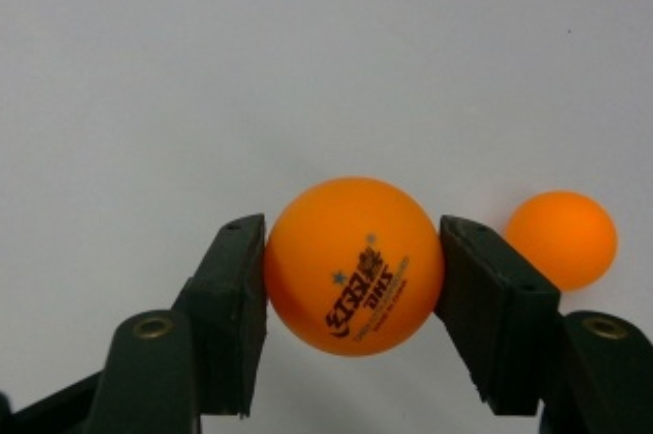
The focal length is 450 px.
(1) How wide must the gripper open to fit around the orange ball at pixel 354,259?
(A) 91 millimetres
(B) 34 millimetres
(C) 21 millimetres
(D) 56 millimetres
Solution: (B)
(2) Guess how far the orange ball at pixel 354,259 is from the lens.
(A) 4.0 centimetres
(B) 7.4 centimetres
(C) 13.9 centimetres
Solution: (B)
